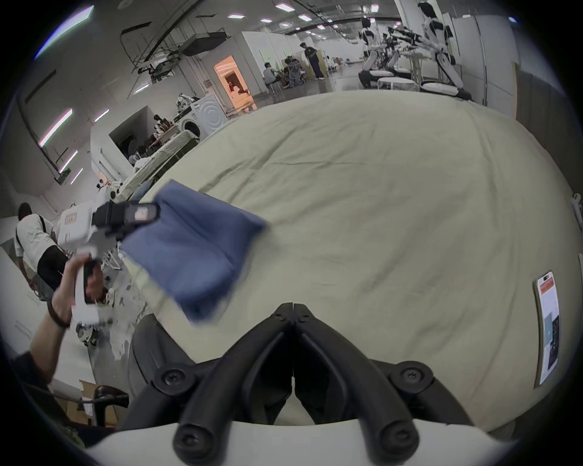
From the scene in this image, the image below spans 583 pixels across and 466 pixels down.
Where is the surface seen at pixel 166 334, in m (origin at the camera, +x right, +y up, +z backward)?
(-0.182, -0.149, -0.181)

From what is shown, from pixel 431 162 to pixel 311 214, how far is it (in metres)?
0.228

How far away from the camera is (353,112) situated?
0.421 meters

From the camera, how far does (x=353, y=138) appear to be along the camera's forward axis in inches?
12.47

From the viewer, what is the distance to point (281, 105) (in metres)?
0.817

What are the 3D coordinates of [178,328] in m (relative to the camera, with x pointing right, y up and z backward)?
(-0.152, -0.128, -0.178)

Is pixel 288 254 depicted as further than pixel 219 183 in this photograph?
No

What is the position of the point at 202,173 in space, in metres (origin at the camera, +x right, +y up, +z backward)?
(-0.279, 0.185, -0.474)

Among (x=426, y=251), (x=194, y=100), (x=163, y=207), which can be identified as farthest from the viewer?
(x=194, y=100)

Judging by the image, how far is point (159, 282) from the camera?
0.582 feet

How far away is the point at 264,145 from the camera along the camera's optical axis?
17.03 inches

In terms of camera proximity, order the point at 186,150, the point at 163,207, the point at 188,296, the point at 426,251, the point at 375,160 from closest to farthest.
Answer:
the point at 426,251
the point at 188,296
the point at 163,207
the point at 375,160
the point at 186,150

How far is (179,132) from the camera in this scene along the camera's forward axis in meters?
2.268

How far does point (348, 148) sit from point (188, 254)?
1.071 ft

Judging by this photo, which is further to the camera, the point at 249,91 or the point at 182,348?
the point at 249,91

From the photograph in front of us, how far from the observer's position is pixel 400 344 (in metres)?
0.106

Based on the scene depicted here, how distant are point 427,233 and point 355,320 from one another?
12.3cm

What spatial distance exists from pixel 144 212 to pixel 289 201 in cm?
22.5

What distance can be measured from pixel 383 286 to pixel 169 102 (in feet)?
27.057

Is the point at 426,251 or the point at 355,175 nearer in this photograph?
the point at 426,251

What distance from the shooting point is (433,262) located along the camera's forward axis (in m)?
0.134

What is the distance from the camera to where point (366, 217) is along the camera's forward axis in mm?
192

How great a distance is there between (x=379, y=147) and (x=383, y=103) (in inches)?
14.86
